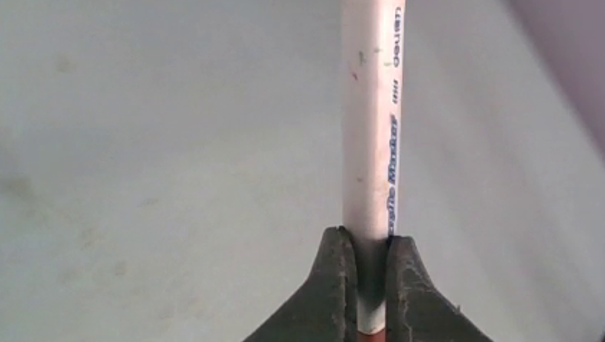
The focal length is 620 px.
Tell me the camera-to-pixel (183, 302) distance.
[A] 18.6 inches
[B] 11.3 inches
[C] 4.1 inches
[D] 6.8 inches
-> [B]
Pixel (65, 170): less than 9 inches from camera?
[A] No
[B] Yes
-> [A]
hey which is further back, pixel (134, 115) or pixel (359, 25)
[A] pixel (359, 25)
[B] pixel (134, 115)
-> [B]
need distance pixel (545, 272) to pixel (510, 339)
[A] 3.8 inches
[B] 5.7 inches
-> [A]
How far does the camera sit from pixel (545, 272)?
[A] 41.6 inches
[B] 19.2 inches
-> [B]
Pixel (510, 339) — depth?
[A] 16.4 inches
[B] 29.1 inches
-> [A]
